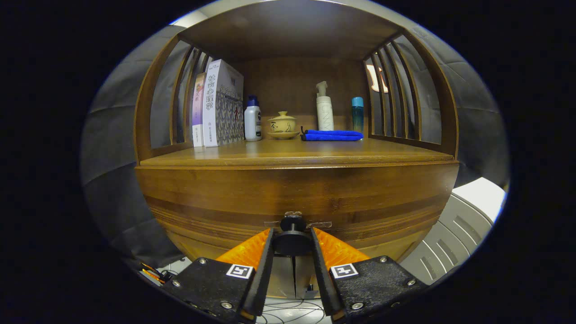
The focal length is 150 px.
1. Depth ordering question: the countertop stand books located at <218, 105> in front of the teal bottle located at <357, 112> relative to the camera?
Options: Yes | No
Yes
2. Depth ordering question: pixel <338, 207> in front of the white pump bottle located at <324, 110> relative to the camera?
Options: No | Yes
Yes
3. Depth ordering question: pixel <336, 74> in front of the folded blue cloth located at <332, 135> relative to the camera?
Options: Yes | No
No
